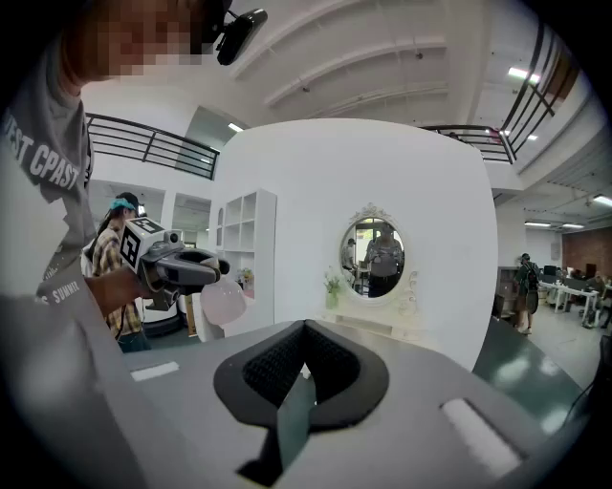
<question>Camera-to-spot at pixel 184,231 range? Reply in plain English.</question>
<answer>Looks like 3633 mm.</answer>
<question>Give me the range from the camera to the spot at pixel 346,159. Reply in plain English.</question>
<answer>It's 1103 mm away.</answer>
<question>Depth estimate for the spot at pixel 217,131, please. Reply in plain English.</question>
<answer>Estimated at 3078 mm.</answer>
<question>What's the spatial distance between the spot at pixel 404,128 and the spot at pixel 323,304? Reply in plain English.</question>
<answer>~1597 mm</answer>
